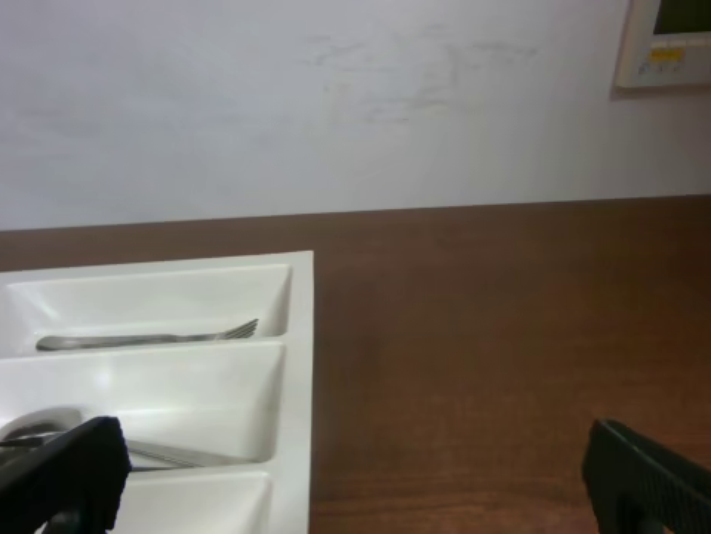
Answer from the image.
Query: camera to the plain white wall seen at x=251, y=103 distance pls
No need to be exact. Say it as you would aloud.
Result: fifty-six centimetres
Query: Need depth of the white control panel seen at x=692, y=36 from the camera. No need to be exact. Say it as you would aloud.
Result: fifty-three centimetres
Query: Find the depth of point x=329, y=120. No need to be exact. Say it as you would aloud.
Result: fifty-seven centimetres
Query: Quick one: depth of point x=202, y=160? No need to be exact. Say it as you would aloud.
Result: fifty-nine centimetres
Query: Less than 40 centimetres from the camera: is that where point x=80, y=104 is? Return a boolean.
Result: false
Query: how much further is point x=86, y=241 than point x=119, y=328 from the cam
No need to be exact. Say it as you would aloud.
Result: sixteen centimetres
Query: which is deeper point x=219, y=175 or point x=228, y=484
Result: point x=219, y=175
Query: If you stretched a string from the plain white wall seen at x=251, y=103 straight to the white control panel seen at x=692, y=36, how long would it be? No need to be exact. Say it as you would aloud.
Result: fifty centimetres
